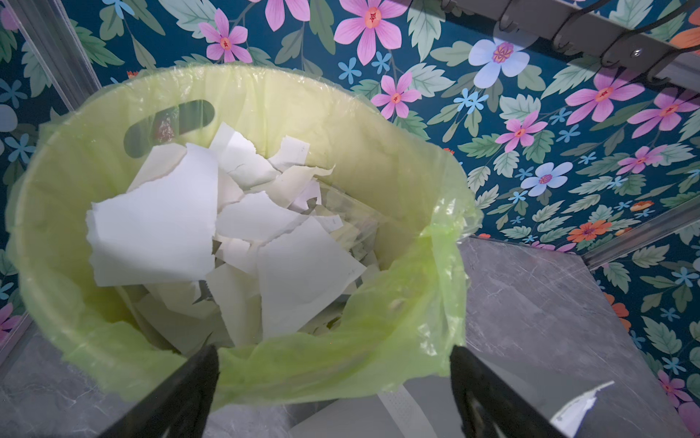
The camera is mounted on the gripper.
Question: The spot at (565, 85) closer than the spot at (251, 249)?
A: No
B: Yes
Answer: A: No

Question: The spot at (233, 221) closer than the spot at (619, 387)?
A: No
B: Yes
Answer: B: Yes

Question: The spot at (290, 352) closer than the spot at (464, 69)?
A: Yes
B: No
Answer: A: Yes

Question: What depth would a depth sensor at the camera report for the spot at (596, 20)?
A: 11.1 in
B: 5.6 in
Answer: A: 11.1 in

Question: Not the pixel distance, the real one: how far is the spot at (565, 85) from the spot at (251, 249)?
A: 9.5 in
B: 20.0 in
Answer: B: 20.0 in

